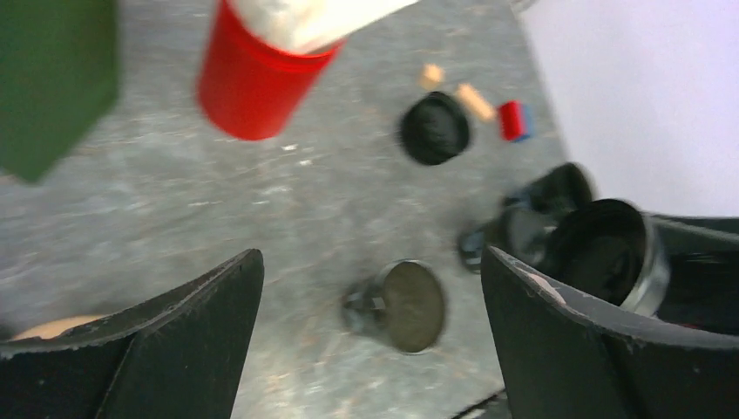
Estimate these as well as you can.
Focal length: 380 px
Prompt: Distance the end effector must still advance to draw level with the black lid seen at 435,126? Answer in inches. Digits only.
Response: 12.9

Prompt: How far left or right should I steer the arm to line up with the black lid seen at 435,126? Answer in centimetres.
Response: 8.5 right

